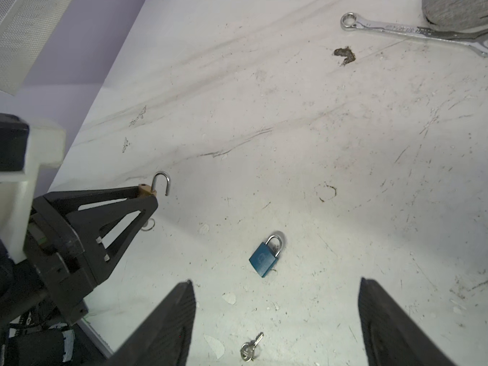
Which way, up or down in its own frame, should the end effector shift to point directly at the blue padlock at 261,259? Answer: down
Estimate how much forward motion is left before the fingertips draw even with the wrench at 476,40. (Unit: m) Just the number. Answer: 0.211
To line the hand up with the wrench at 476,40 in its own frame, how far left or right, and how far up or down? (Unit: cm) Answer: right by 21.5; up by 7.2
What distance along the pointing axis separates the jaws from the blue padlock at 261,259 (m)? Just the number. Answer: 0.126
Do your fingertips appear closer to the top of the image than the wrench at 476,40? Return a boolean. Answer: false
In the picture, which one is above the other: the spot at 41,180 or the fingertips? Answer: the spot at 41,180
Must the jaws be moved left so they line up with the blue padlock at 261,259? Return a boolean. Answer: true
